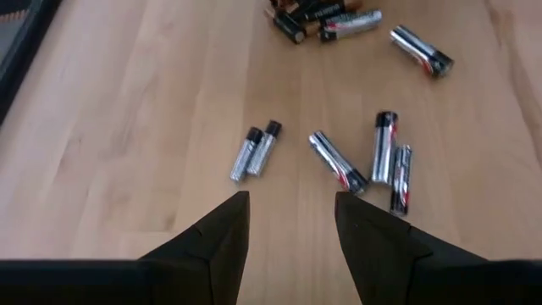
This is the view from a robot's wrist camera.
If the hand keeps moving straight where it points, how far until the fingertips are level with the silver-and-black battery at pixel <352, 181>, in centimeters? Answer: The silver-and-black battery at pixel <352, 181>: 5.8 cm.
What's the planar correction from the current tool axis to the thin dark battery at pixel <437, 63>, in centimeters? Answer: You'd move 10.1 cm to the right and 5.1 cm up.
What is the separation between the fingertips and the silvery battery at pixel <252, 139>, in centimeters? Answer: Approximately 10.2 cm.
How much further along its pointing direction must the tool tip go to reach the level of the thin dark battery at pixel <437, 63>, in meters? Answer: About 0.098 m, forward only.
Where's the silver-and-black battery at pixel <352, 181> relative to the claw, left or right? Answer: For the silver-and-black battery at pixel <352, 181>, it's right.
